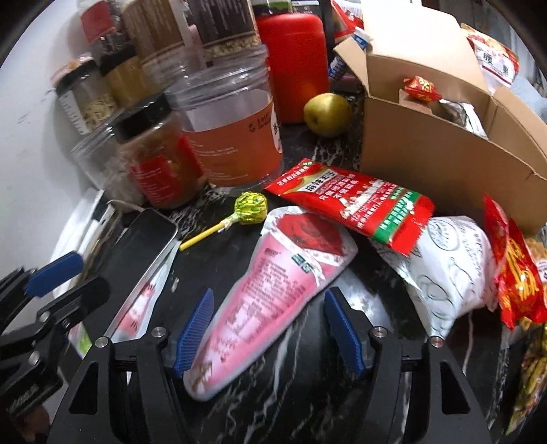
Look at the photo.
Could you check which is nearer to the camera, the box @ (444, 164) or point (177, 350)?
=> point (177, 350)
In this image, is the pink pouch @ (273, 287) over 20 centimeters away from the camera? Yes or no?
=> No.
Which has the larger depth value, point (392, 93) or point (359, 94)?
=> point (359, 94)
Which sits further from the lens, point (359, 87) or point (263, 70)?
=> point (359, 87)
What depth would a depth sensor at the camera report for point (106, 183) in cm? Number only.
=> 17.9
Please report the distance between the lens and point (210, 360). Report lengths in cm. Number only.
=> 10.8
So how far is point (106, 183) from the pink pouch @ (273, 287) in cm? Number only.
=> 21.1
